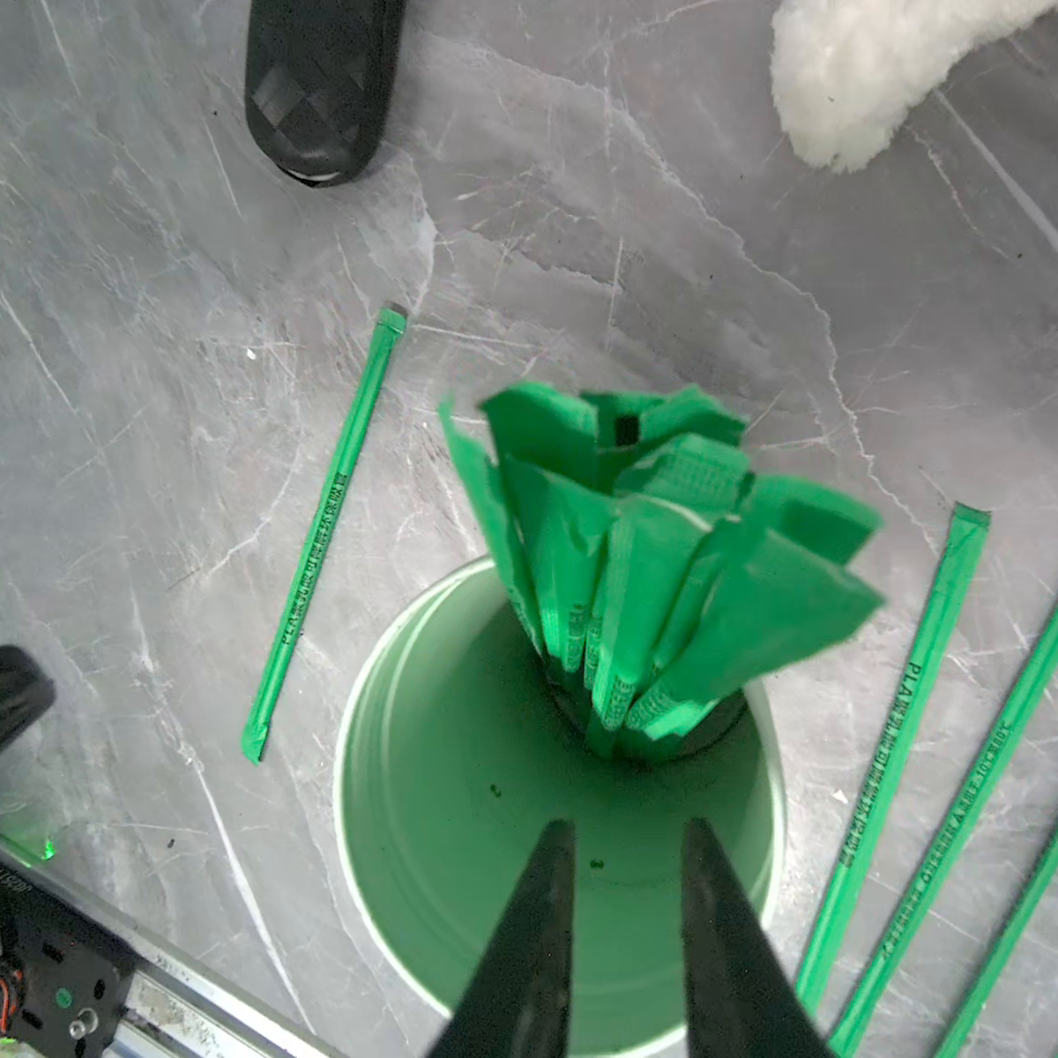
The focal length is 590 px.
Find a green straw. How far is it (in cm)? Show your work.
Pixel: (391, 324)
Opposite edges: (248, 759), (395, 310)
Span in the image = sqrt((395 - 248)**2 + (759 - 310)**2) = 472 px
Physical span ~ 23.5 cm
Depth = focal length * physical span / span in the image = 590 * 23.5 / 472 = 29.4 cm
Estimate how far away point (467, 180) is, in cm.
28.9
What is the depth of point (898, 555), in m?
0.26
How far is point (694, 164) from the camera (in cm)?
26.9
